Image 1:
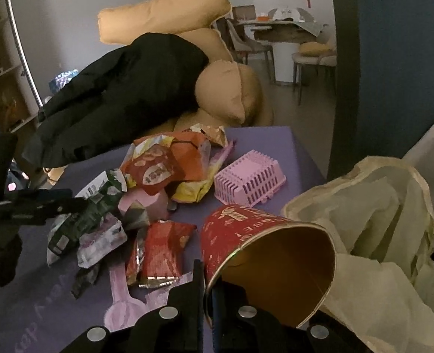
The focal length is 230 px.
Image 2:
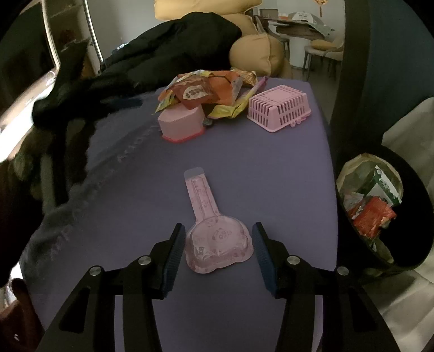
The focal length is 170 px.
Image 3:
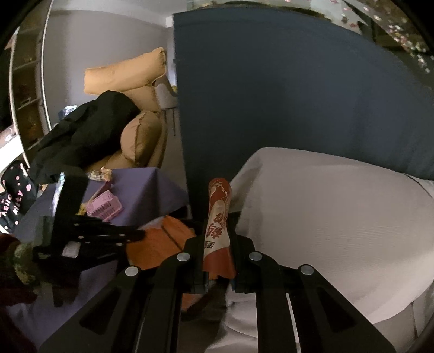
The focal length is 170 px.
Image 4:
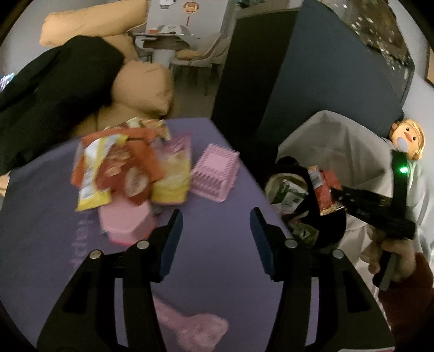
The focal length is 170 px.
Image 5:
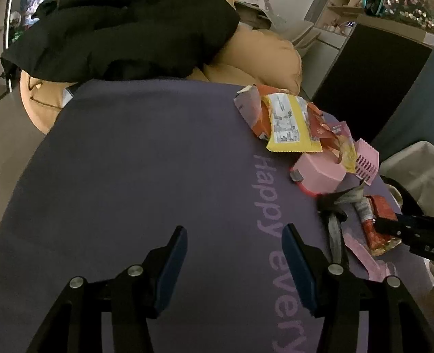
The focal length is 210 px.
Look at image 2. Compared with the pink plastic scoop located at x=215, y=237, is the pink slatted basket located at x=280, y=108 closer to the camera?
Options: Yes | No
No

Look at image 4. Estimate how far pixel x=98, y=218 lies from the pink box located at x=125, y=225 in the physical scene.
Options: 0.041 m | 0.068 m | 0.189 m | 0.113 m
0.068 m

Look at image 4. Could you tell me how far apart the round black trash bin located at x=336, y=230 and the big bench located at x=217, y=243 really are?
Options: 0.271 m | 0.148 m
0.271 m

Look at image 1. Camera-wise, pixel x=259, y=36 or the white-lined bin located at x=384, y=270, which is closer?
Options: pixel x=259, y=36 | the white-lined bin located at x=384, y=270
the white-lined bin located at x=384, y=270

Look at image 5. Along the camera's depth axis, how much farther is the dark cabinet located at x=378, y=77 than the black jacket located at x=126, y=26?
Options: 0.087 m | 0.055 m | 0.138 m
0.138 m

